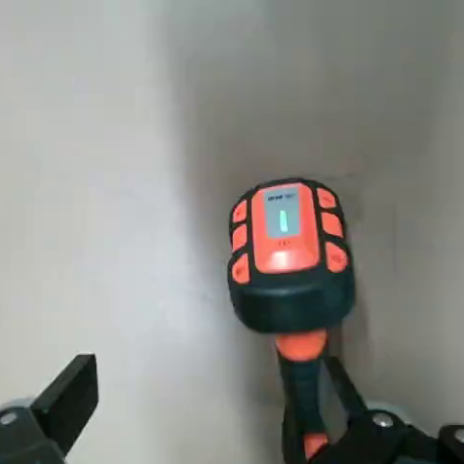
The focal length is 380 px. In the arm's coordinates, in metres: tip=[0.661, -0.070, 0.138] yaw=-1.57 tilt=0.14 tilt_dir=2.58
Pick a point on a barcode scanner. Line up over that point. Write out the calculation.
Barcode scanner: pixel (290, 254)
Spot straight below the gripper: (236, 261)
Gap right in the picture: about 0.034 m
Gap up in the picture: about 0.033 m
Picture right, in the arm's axes = (cos(yaw), sin(yaw)) = (cos(-1.57), sin(-1.57)) = (0.001, -1.000)
Picture up, in the arm's axes = (-sin(yaw), cos(yaw)) = (1.000, 0.001)
Move = gap right * picture right + gap up * picture up = 0.034 * (0.001, -1.000) + 0.033 * (1.000, 0.001) = (0.033, -0.034) m
Goal = tip + move = (0.661, -0.070) + (0.033, -0.034) = (0.694, -0.104) m
Distance to move = sqrt(0.033^2 + (-0.034)^2) = 0.047 m
Already lined up (within 0.02 m)? 0.047 >= 0.02, so no
